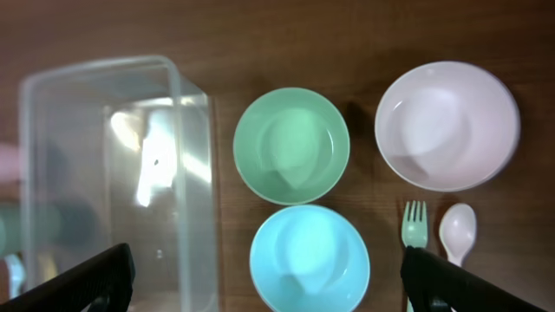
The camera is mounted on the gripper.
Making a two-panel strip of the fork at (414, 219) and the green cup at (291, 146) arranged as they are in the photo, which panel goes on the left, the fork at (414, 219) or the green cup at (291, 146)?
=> the green cup
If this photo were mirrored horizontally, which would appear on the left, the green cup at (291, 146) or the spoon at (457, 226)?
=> the spoon
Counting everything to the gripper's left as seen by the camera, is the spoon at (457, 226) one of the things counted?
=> no
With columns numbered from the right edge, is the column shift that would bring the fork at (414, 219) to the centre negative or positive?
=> positive
